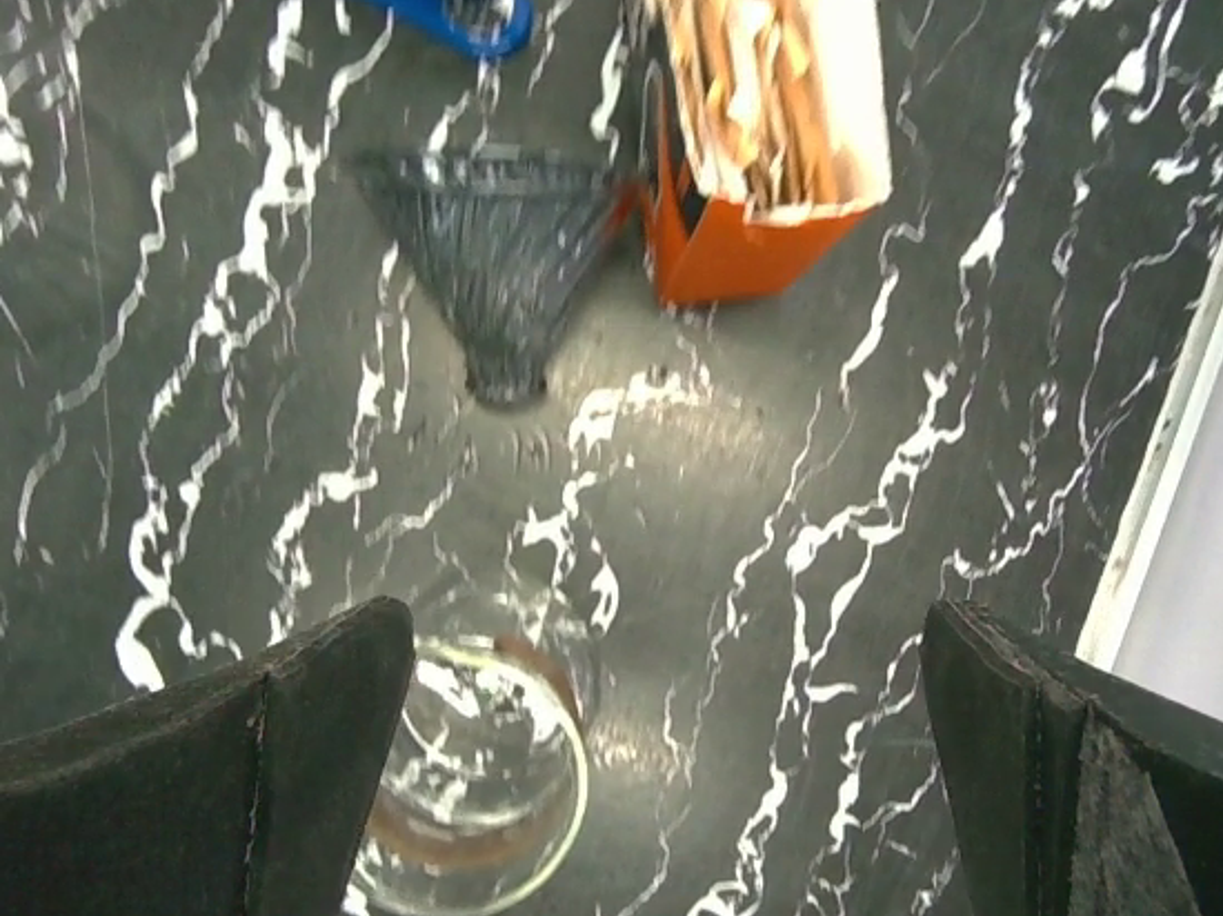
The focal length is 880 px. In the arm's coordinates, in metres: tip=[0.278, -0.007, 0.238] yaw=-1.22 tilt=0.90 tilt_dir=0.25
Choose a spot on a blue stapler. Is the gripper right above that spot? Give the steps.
Blue stapler: pixel (476, 14)
Where the gripper would land: (610, 558)
Error right in the image ~ -0.055 m
Error up in the image ~ 0.218 m
Image right, in the arm's axes = (cos(yaw), sin(yaw)) = (cos(-1.22), sin(-1.22)) = (0.344, -0.939)
Image up, in the arm's axes = (-sin(yaw), cos(yaw)) = (0.939, 0.344)
Move = error right * image right + error up * image up = -0.055 * (0.344, -0.939) + 0.218 * (0.939, 0.344) = (0.186, 0.127) m
Target = tip + move = (0.278, -0.007) + (0.186, 0.127) = (0.464, 0.120) m
Distance to move = sqrt(0.186**2 + 0.127**2) = 0.225 m
Lined up (within 0.02 m)? 0.225 >= 0.02, so no
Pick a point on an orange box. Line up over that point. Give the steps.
Orange box: pixel (723, 247)
Where the gripper would land: (610, 558)
Error right in the image ~ 0.033 m
Error up in the image ~ 0.104 m
Image right, in the arm's axes = (cos(yaw), sin(yaw)) = (cos(-1.22), sin(-1.22)) = (0.344, -0.939)
Image up, in the arm's axes = (-sin(yaw), cos(yaw)) = (0.939, 0.344)
Move = error right * image right + error up * image up = 0.033 * (0.344, -0.939) + 0.104 * (0.939, 0.344) = (0.109, 0.005) m
Target = tip + move = (0.278, -0.007) + (0.109, 0.005) = (0.387, -0.002) m
Distance to move = sqrt(0.109**2 + 0.005**2) = 0.109 m
Lined up before the move (within 0.02 m)? 0.109 >= 0.02, so no
